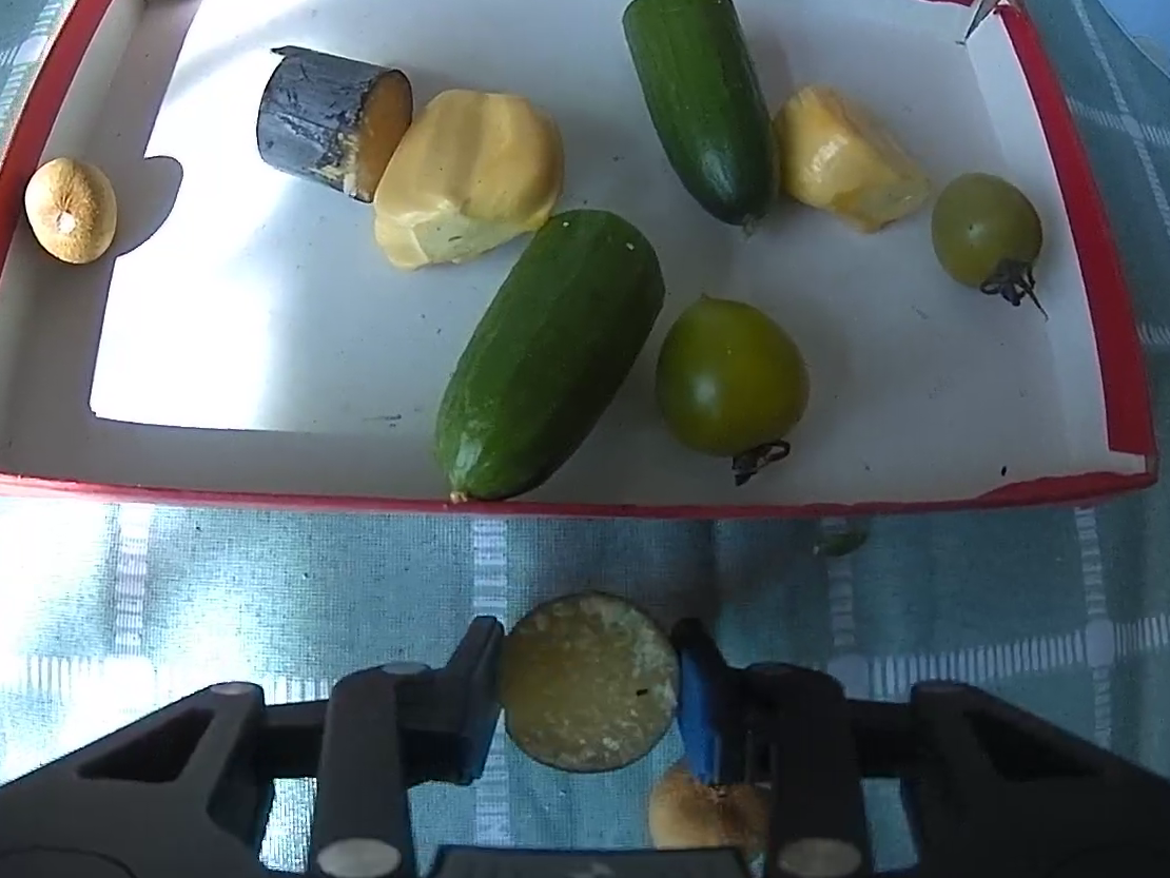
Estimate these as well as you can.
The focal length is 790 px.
> A point one quarter of the way from the cucumber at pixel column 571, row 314 toward the small brown fruit at pixel column 67, row 199 lies on which side of the cucumber, left or right?
left
> If the image were rotated 180 degrees, which side of the cucumber would the cut stub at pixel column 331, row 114 be on, left or right?
right
> A person stands in front of the camera, facing it. Which of their hands, left or right, is farther from the cut stub?
left
> If the robot turns its camera a little to the right, does the small brown fruit at pixel column 67, row 199 move toward the middle of the view?
no
